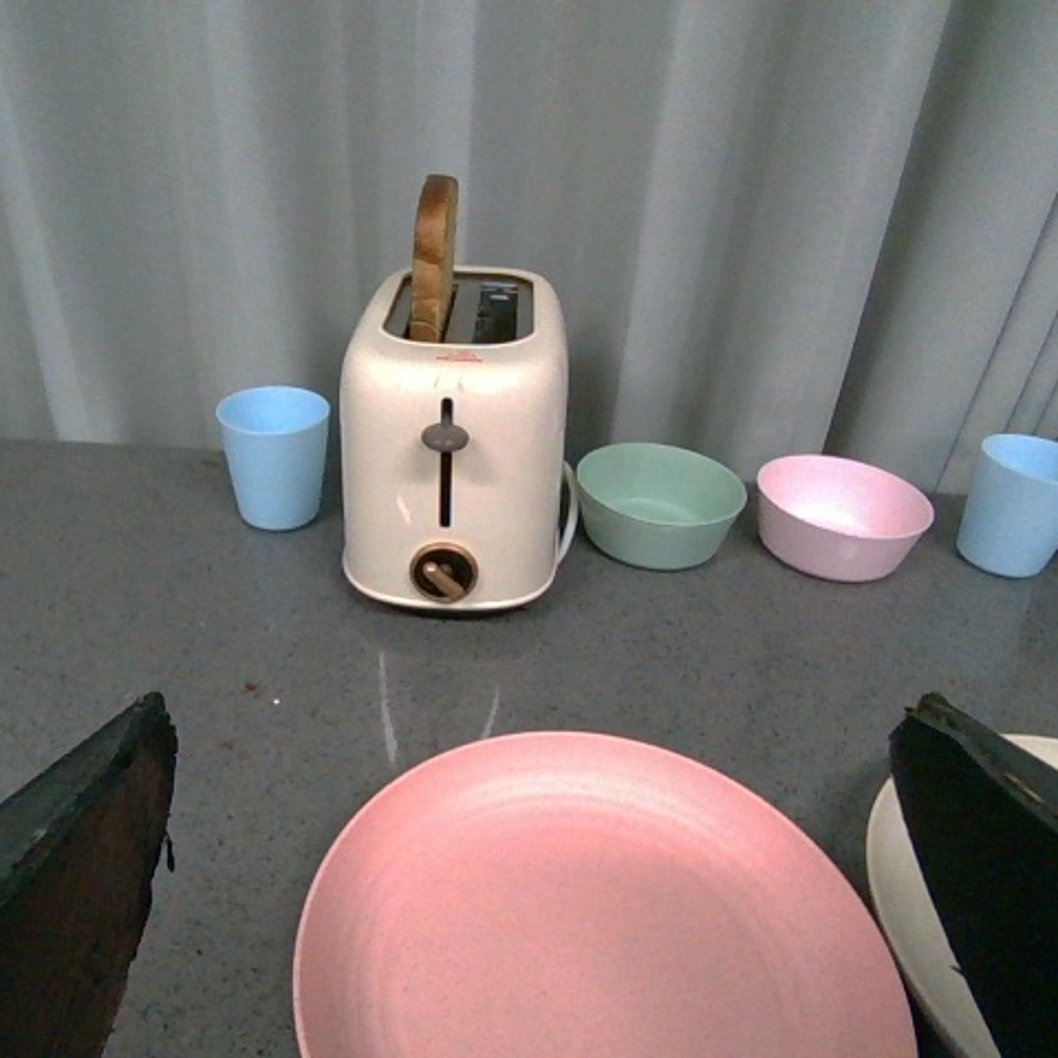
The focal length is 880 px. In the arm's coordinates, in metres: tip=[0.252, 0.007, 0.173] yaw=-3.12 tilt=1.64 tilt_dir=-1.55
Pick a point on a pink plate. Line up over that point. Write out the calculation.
Pink plate: pixel (600, 902)
Going straight down, the gripper lands: below the image
Error right in the image ≈ 0.063 m
Error up in the image ≈ 0.195 m
Image right, in the arm's axes = (cos(yaw), sin(yaw)) = (cos(-3.12), sin(-3.12)) = (-1.000, -0.022)
Image up, in the arm's axes = (-sin(yaw), cos(yaw)) = (0.022, -1.000)
Move = error right × image right + error up × image up = 0.063 × (-1.000, -0.022) + 0.195 × (0.022, -1.000) = (-0.059, -0.196) m
Goal = tip + move = (0.252, 0.007) + (-0.059, -0.196) = (0.193, -0.189) m
Length of the move = √((-0.059)² + (-0.196)²) = 0.205 m
Lined up already (within 0.02 m)? 0.205 ≥ 0.02, so no
